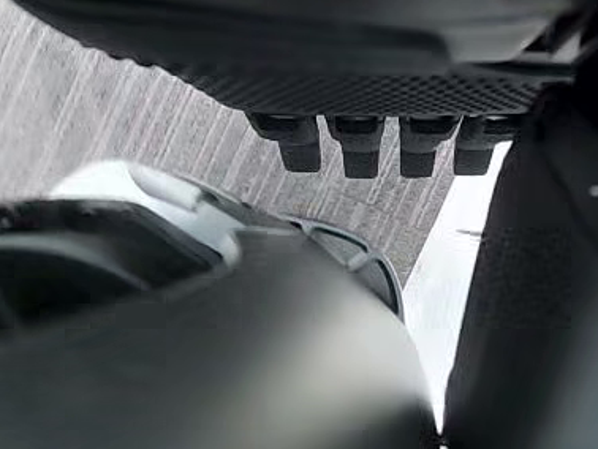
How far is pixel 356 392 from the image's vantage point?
0.079 m

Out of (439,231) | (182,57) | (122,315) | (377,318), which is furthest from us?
(439,231)

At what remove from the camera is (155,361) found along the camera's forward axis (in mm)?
82

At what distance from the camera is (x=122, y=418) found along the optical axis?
0.072 meters

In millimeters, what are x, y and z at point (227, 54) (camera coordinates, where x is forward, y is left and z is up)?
(64, 9, 22)

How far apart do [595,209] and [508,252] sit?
16mm

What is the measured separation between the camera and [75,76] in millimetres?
634

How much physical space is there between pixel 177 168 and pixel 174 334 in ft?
1.898

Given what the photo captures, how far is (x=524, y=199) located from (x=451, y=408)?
37mm

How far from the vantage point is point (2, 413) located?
6.9 cm

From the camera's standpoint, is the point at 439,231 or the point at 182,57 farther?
the point at 439,231

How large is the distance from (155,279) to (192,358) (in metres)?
0.030

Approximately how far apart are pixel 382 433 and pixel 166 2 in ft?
0.217

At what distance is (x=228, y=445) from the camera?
0.068 m

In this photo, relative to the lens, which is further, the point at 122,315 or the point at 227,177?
the point at 227,177

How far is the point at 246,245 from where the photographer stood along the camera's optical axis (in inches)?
5.45

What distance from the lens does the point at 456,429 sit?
0.069 meters

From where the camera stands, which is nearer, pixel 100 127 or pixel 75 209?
pixel 75 209

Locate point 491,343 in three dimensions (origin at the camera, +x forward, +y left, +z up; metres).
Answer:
(0.061, -0.026, -0.017)

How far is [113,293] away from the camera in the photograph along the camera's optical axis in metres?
0.100

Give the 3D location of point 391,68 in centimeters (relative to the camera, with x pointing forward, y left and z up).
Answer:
(6.2, -1.2, 2.1)

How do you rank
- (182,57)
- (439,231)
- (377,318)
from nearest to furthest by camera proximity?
(182,57) → (377,318) → (439,231)

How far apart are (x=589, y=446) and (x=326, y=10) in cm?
5.8
